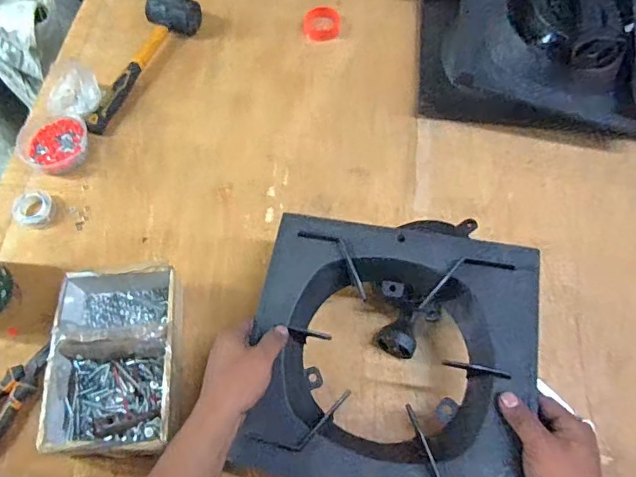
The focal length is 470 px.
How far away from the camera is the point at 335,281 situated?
1.950ft

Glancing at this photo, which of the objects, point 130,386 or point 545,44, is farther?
point 545,44

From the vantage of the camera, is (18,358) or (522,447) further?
(18,358)

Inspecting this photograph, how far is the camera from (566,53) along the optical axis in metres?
0.728

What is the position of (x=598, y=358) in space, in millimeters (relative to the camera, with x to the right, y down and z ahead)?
(357, 156, 679)

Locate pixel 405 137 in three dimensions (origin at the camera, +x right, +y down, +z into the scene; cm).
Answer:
(13.9, -16.8, 81.2)

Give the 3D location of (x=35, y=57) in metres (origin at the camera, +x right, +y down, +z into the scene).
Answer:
(-0.670, -0.429, 1.021)

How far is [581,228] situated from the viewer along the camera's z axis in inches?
29.92

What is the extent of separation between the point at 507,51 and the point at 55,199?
731 millimetres

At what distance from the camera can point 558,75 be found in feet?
2.462

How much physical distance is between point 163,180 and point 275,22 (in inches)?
16.00

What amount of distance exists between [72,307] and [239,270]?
9.46 inches

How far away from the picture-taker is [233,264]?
2.242 feet

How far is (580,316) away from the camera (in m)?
0.701

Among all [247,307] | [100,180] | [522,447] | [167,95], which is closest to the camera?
[522,447]

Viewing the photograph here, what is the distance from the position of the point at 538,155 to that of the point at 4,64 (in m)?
1.257

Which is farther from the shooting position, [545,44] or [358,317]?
[545,44]

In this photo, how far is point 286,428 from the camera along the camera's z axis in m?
0.494

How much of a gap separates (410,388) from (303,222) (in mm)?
255

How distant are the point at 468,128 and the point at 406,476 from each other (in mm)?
564

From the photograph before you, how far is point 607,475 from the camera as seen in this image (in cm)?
61.7

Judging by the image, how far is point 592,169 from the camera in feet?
2.677

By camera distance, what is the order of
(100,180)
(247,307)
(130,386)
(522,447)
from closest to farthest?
1. (522,447)
2. (130,386)
3. (247,307)
4. (100,180)
